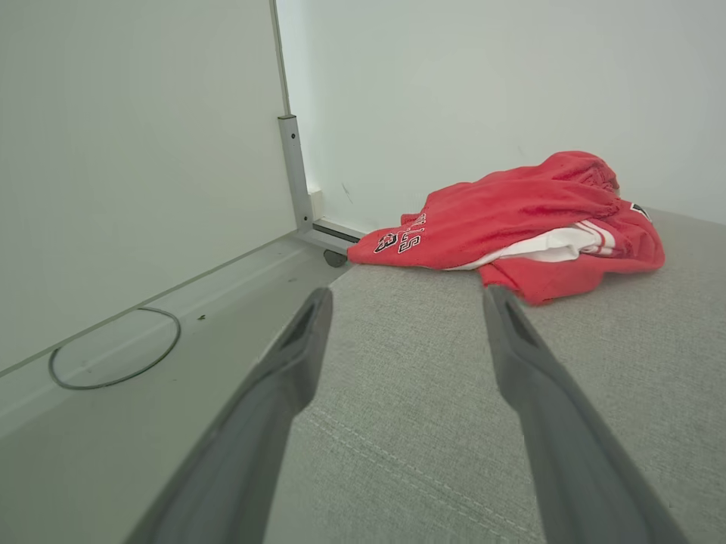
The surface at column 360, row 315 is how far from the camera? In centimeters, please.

32.1 cm

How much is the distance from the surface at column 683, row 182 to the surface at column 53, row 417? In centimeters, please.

113.4 cm

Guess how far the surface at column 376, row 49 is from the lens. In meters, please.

0.804 m

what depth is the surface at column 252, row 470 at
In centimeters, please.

6.3 cm

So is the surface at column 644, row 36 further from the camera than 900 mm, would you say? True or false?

false

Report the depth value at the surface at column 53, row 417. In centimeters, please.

63.5 cm

